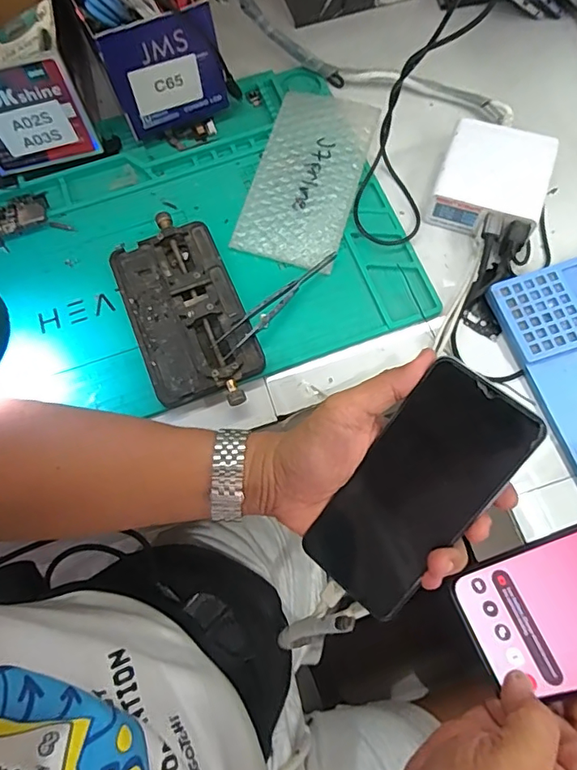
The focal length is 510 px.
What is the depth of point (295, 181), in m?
0.445
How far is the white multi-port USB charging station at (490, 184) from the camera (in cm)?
43.8
